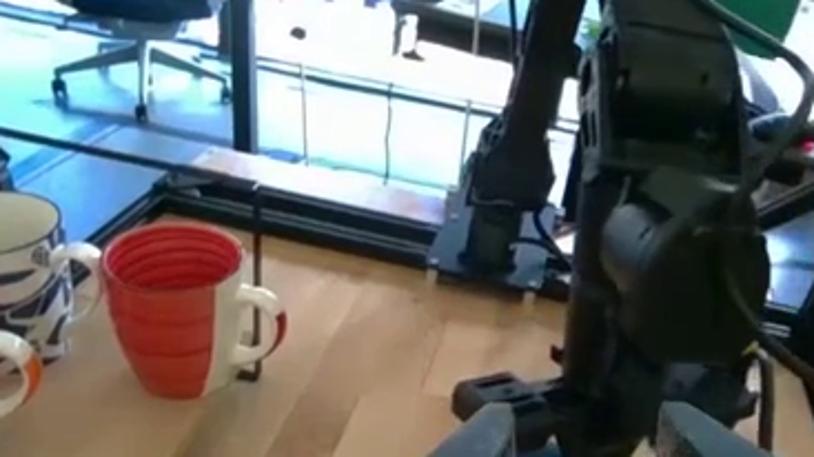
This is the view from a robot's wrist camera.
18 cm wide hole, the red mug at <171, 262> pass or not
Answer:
yes
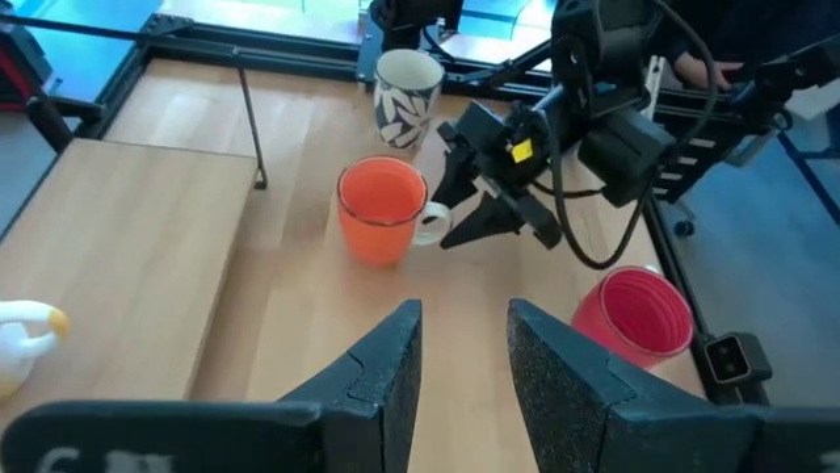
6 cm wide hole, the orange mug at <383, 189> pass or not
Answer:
no
